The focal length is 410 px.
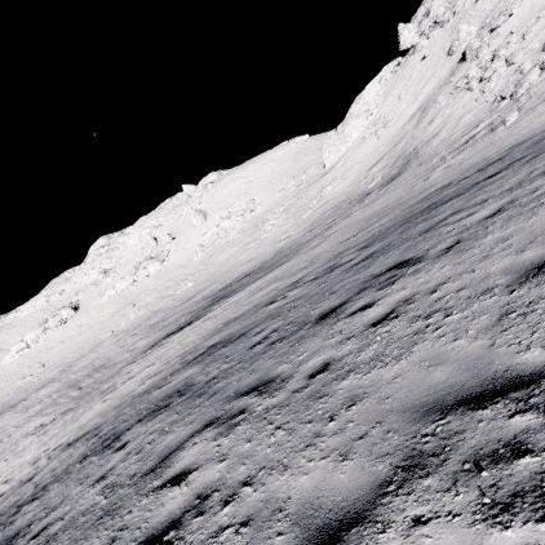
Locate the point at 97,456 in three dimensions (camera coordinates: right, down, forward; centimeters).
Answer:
(-397, 421, 923)

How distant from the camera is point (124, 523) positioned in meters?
4.79

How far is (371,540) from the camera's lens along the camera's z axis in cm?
245

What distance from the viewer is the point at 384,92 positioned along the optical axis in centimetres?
5754

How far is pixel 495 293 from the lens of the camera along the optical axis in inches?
194

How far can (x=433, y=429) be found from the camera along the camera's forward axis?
3.14 m

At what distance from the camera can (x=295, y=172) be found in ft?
212

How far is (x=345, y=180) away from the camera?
156 ft

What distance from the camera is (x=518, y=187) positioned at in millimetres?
9443

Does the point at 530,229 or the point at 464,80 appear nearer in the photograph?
the point at 530,229

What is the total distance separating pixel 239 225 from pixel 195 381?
51.9 meters

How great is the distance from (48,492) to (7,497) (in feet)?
24.3

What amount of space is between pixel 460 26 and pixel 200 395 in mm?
47184

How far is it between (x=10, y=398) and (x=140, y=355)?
32.9 metres

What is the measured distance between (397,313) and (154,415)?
20.3 ft

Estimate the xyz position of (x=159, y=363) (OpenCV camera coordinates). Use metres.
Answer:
(-4.93, 4.07, 18.12)

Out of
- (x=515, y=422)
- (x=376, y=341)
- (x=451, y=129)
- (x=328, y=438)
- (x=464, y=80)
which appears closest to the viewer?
(x=515, y=422)

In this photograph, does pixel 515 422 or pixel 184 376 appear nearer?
pixel 515 422

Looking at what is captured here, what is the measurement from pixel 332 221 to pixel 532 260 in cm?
2970

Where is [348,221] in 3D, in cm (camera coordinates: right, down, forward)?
(513, -330, 2807)

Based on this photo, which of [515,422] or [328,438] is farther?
[328,438]

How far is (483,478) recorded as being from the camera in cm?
243

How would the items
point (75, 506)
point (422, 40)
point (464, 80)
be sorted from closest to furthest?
point (75, 506) < point (464, 80) < point (422, 40)
